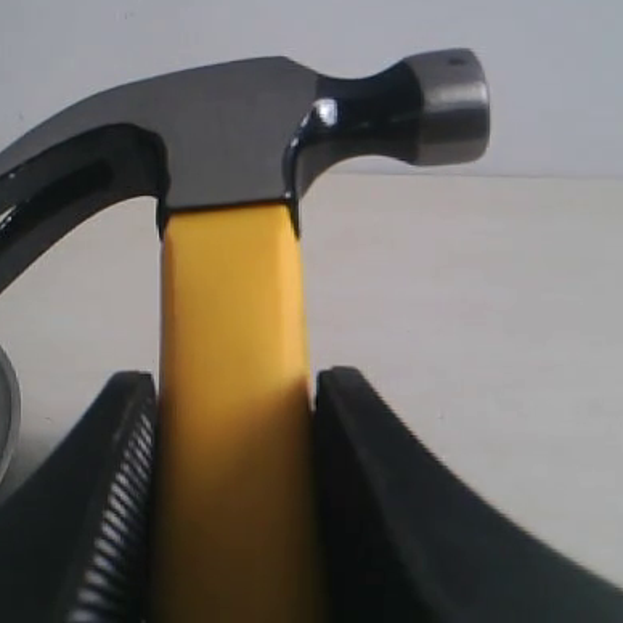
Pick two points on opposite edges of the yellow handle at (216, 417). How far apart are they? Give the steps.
Physical size ≈ 1.9 cm
Edges: (159, 421), (308, 412)
Size in pixels = √((308 − 159)² + (421 − 412)²) = 149 px
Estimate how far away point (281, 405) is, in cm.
9.8
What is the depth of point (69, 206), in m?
0.14
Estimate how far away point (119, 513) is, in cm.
8.4
